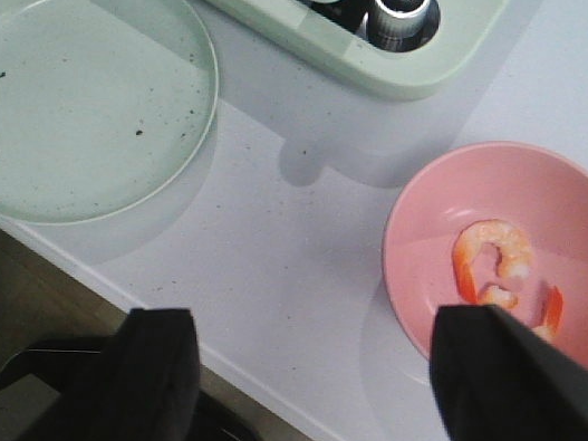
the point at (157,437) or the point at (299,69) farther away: point at (299,69)
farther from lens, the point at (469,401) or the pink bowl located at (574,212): pink bowl located at (574,212)
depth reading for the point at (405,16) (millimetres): 299
